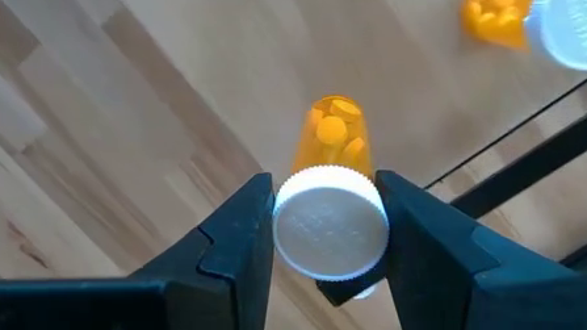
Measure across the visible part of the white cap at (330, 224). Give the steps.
Real span ≈ 2.5 cm
Edge pixels: (330, 166), (330, 280)
Apparent span = 280 − 166 = 114 px
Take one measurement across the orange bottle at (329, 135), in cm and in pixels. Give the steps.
Real span ≈ 2.2 cm
Edge pixels: (300, 133), (368, 138)
Apparent span = √((368 − 300)² + (138 − 133)²) = 68 px
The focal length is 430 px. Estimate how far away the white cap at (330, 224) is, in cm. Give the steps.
Distance = focal length × real span ÷ apparent span = 430 × 2.5 ÷ 114 = 9.4 cm
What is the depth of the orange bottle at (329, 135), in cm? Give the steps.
Distance = focal length × real span ÷ apparent span = 430 × 2.2 ÷ 68 = 13.9 cm
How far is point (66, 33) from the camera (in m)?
0.317
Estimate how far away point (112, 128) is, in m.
0.335
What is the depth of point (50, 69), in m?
0.324
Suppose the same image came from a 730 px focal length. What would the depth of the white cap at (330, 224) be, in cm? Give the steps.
Distance = focal length × real span ÷ apparent span = 730 × 2.5 ÷ 114 = 16.0 cm
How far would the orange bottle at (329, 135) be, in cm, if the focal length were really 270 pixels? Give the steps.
Distance = focal length × real span ÷ apparent span = 270 × 2.2 ÷ 68 = 8.7 cm
